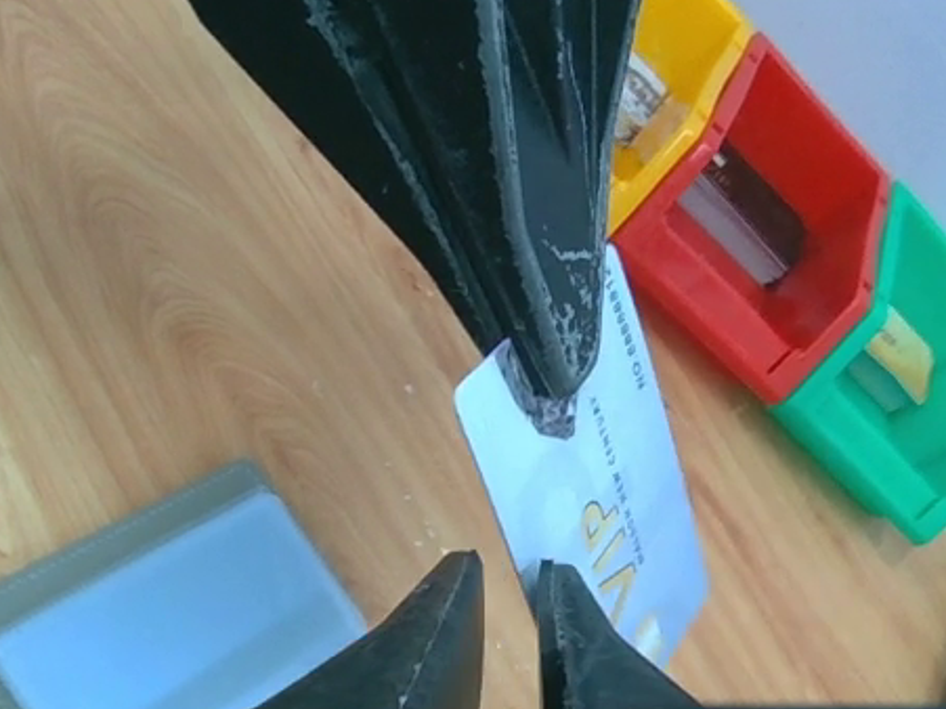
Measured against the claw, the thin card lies right.
